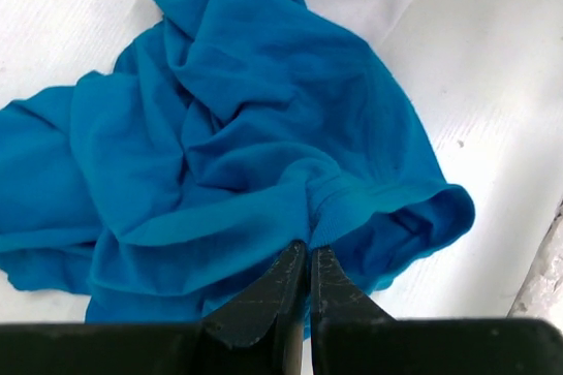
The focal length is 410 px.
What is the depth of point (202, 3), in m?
0.269
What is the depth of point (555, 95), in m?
0.380
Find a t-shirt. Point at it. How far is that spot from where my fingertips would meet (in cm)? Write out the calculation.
Where the fingertips would meet: pixel (308, 251), depth ≈ 14.9 cm
T-shirt: pixel (249, 129), depth ≈ 27.8 cm
Forward = object depth − fingertip depth = 27.8 − 14.9 = 12.9 cm
Right of the fingertips ≈ -4.6 cm
Down from the fingertips ≈ -7.0 cm
Straight-line distance = √(forward² + right² + down²) = √(12.9² + (-4.6)² + (-7.0)²) = 15.4 cm
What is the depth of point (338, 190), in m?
0.218
